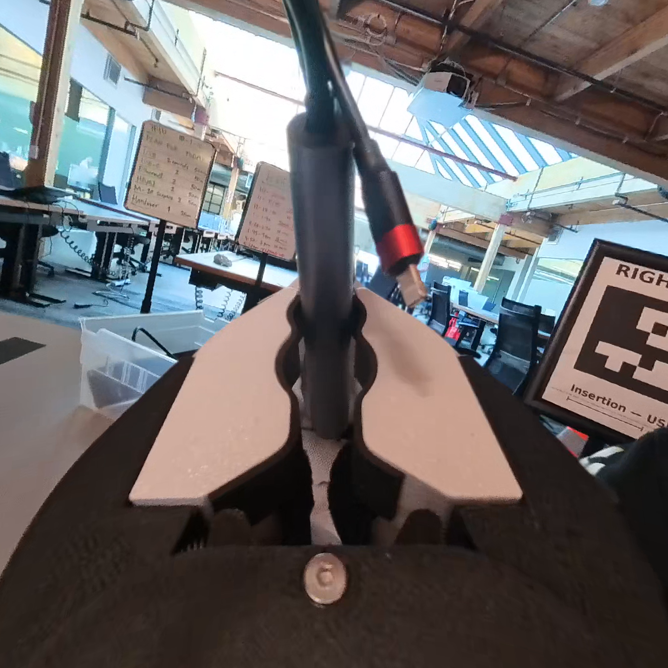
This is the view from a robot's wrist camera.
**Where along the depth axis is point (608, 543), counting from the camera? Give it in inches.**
That's 2.3 inches.

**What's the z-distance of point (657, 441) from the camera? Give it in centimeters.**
33.6 centimeters, roughly.

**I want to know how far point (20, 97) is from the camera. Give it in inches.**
Close to 179.8 inches.

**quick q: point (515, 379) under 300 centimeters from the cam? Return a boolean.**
True

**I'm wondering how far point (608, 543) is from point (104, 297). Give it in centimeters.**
The distance is about 396.6 centimeters.

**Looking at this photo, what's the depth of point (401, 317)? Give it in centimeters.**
Depth: 10.9 centimeters.

